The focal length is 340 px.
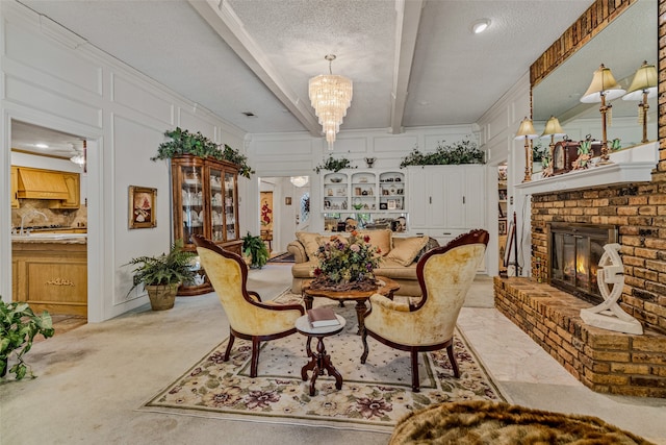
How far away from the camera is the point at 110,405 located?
211cm

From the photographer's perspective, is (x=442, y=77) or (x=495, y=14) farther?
(x=442, y=77)

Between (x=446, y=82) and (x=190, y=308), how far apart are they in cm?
442

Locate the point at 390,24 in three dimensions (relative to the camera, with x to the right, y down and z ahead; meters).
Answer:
(0.53, -1.82, 3.15)

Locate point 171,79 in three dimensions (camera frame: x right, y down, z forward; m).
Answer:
(-2.10, -1.85, 4.44)

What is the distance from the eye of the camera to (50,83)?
10.5 feet

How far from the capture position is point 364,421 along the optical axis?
1.94m

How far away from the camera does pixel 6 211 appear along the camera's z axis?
283 cm

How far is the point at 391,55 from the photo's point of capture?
3.75 meters

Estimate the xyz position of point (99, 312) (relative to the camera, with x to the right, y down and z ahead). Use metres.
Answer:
(-2.57, 0.98, 3.76)

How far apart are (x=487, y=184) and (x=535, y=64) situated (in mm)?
2653

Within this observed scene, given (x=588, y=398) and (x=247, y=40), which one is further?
(x=247, y=40)

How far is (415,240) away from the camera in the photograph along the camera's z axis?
488 centimetres

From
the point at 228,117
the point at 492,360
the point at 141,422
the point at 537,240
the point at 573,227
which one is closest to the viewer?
the point at 141,422

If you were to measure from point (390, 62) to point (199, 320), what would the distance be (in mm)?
3620

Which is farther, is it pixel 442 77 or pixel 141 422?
pixel 442 77

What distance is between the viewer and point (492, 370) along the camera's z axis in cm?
258

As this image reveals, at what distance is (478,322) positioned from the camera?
145 inches

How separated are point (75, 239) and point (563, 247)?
5359 millimetres

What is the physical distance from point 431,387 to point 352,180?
5.39 meters

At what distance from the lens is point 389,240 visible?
5.23 meters

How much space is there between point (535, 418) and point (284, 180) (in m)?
9.91

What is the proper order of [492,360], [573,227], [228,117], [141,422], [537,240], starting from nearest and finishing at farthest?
[141,422]
[492,360]
[573,227]
[537,240]
[228,117]
